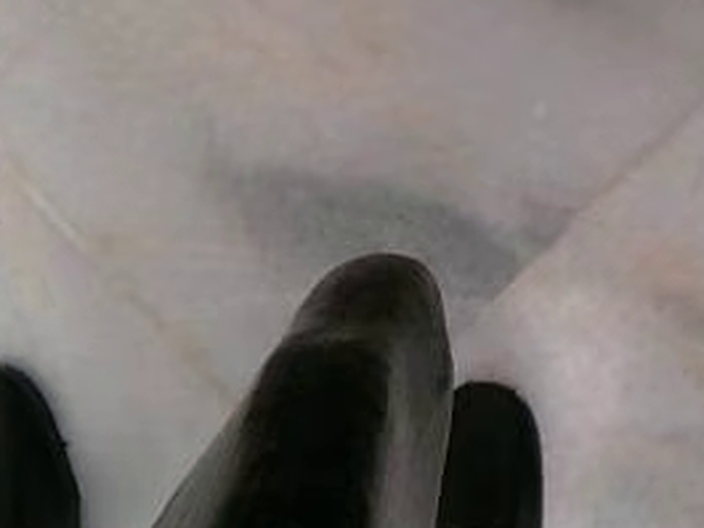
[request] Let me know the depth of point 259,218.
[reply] 658 millimeters.
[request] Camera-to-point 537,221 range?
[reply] 633 millimeters.
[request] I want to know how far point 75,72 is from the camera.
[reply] 677 millimeters.
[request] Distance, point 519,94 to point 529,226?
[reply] 81 millimeters.
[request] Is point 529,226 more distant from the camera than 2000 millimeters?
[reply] No.
